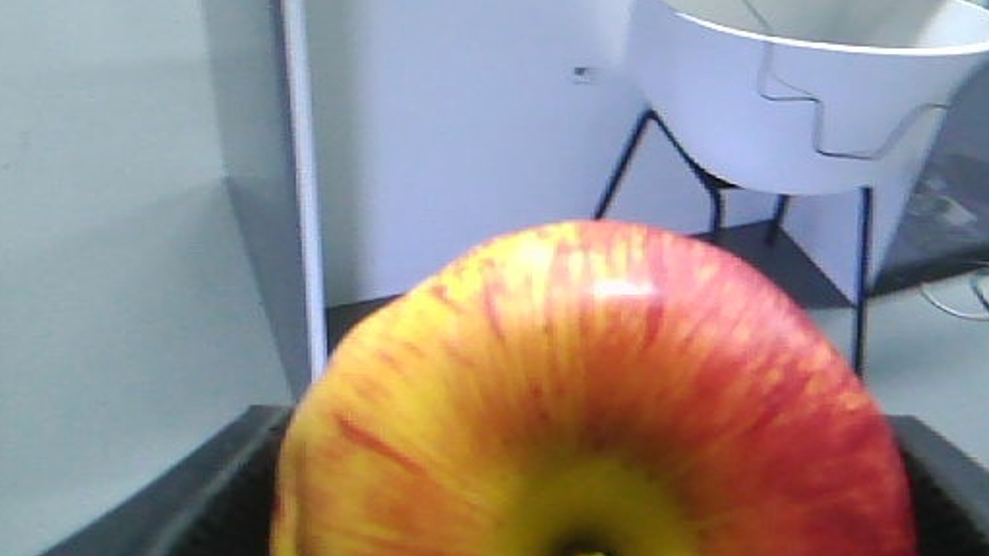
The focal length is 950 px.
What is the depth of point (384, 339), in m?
0.103
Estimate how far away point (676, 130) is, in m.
1.564
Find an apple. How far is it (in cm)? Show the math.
Position in the image: (610, 448)
Edge pixels: (279, 478), (906, 478)
Size in pixels = 906 - 279 = 627 px
Actual size ≈ 6.7 cm
Distance from the camera = focal length * actual size / size in pixels = 950 * 6.7 / 627 = 10.2 cm
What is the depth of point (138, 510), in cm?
9.5
